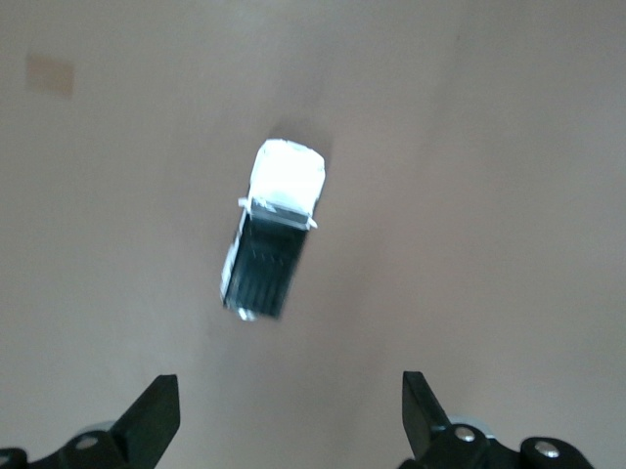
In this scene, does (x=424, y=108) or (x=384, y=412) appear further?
(x=384, y=412)

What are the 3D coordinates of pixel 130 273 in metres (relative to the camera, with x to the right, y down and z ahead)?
(-0.146, 0.027, 0.297)

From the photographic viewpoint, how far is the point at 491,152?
1.011 ft

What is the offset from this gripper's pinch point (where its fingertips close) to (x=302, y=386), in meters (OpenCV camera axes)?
(-0.002, 0.072, 0.178)

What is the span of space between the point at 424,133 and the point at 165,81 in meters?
0.196

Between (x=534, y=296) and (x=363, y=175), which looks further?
(x=534, y=296)

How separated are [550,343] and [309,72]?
13.16 inches

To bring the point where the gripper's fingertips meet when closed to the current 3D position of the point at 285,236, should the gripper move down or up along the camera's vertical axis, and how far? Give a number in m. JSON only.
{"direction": "up", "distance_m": 0.063}

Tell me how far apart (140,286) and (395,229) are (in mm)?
211

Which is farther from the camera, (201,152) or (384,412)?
(384,412)

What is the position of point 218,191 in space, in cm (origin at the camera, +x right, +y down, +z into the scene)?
(-7.4, -3.6, 29.0)

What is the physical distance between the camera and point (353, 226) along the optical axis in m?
0.310

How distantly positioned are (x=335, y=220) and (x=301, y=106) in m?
0.091

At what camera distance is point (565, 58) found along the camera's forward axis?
295mm

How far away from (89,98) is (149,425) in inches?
9.22

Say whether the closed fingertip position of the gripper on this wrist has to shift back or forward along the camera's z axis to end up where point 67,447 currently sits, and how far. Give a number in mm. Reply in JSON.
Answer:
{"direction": "back", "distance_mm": 61}

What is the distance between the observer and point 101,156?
27.2cm

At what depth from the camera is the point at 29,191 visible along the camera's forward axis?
0.272 metres

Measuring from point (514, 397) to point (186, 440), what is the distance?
0.319 metres

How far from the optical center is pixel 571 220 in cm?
33.3

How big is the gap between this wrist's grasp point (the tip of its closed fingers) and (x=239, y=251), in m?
0.118

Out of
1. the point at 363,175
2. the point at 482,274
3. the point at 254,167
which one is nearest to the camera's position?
the point at 254,167

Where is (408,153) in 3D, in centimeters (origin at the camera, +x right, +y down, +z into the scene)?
(7.3, -6.7, 30.0)

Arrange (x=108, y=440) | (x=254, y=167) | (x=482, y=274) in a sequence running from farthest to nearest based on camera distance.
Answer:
(x=482, y=274), (x=254, y=167), (x=108, y=440)

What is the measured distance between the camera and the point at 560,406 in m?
0.387

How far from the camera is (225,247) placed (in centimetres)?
30.2

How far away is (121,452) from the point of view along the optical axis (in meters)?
0.109
